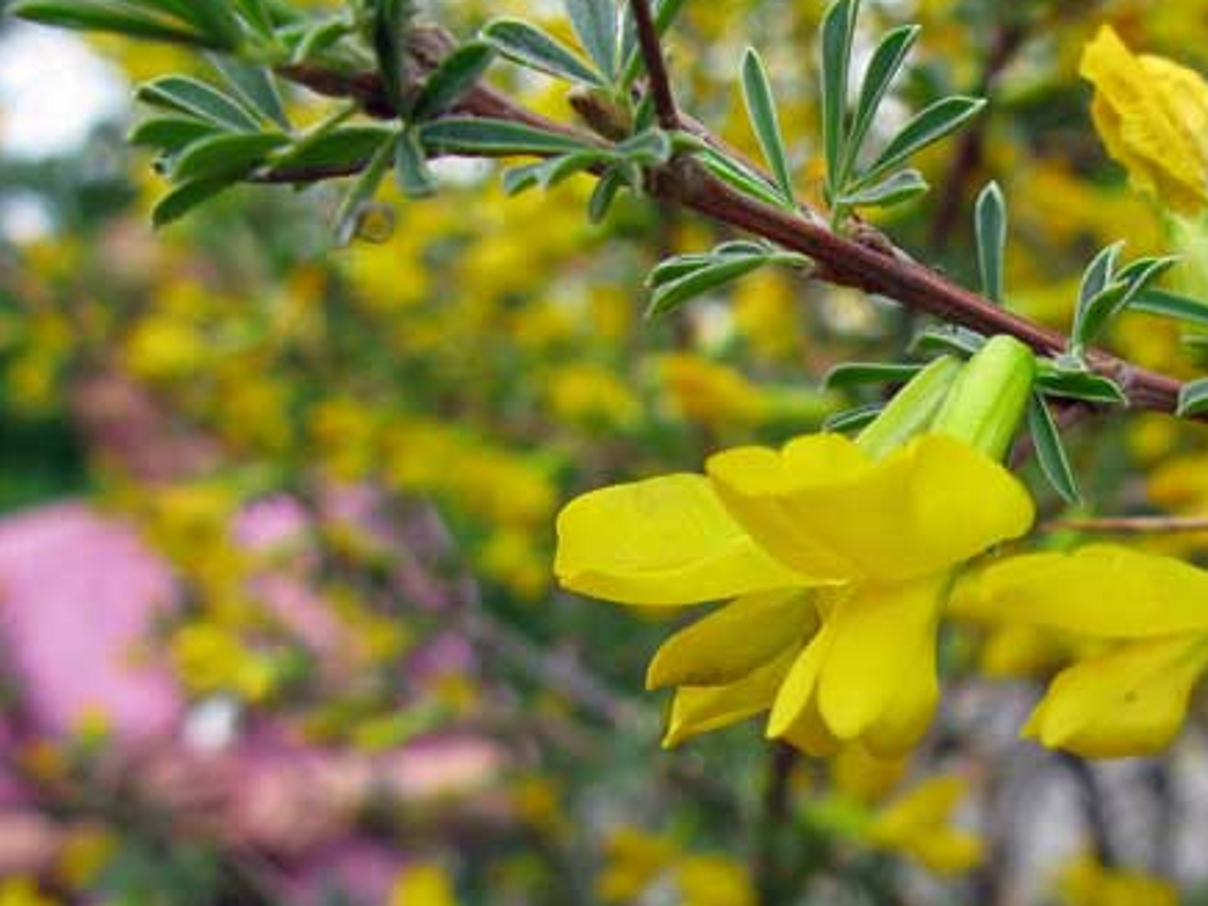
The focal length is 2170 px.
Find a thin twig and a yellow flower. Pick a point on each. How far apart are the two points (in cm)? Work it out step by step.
Thin twig: at (1148, 389), depth ≈ 14.7 cm
Yellow flower: at (796, 577), depth ≈ 13.8 cm
Gap in the image plane ≈ 2.6 cm
Depth gap = 14.7 − 13.8 = 0.9 cm
Total distance = √(gap in the image plane² + depth gap²) = √(2.6² + 0.9²) = 2.8 cm
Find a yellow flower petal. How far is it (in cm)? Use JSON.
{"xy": [871, 505], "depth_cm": 12.9}
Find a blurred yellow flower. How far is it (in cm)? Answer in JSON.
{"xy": [1156, 123], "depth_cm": 16.6}
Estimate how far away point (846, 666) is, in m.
0.137
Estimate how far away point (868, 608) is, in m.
0.139
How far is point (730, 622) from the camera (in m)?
0.140
